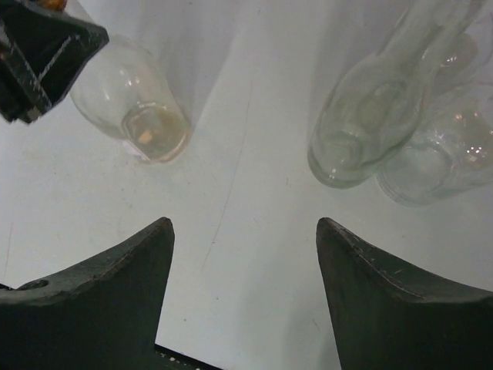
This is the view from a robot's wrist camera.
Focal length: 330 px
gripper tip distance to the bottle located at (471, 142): 22.9 centimetres.
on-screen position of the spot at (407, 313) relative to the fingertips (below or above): Below.
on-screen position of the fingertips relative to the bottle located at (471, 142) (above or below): Below.
